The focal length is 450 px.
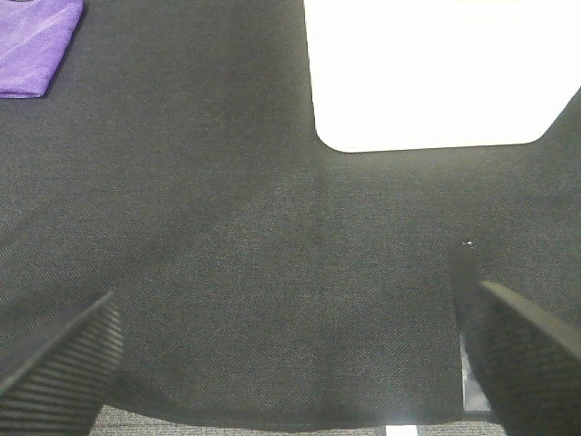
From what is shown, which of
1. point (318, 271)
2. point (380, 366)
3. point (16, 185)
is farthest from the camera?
point (16, 185)

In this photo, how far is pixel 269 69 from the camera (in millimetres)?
486

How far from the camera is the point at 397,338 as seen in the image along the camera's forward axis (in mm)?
332

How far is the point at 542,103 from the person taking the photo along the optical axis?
0.378 meters

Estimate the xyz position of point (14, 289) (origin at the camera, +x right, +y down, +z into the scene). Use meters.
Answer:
(-0.215, 0.068, 0.357)

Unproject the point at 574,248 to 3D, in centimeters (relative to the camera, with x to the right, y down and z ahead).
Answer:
(22.7, 3.7, 36.7)

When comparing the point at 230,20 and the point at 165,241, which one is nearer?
the point at 165,241

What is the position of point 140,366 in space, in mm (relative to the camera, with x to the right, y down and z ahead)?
(-106, 116, 324)

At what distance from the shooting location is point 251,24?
525mm

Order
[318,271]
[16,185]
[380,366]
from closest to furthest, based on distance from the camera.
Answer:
[380,366] → [318,271] → [16,185]

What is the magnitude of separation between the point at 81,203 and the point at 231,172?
0.433 feet

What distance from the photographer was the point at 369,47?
316 mm

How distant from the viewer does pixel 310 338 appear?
332mm

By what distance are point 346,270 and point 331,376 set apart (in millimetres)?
81

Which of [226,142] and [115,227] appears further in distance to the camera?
[226,142]

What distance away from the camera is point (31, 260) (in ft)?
1.213

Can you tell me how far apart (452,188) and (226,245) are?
202 mm

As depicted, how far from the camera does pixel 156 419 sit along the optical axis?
12.05 inches

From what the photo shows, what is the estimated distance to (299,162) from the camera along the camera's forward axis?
1.374 feet

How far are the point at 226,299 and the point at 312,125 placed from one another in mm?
190

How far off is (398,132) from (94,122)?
29.2cm

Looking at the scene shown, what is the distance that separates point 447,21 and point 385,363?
23.6cm
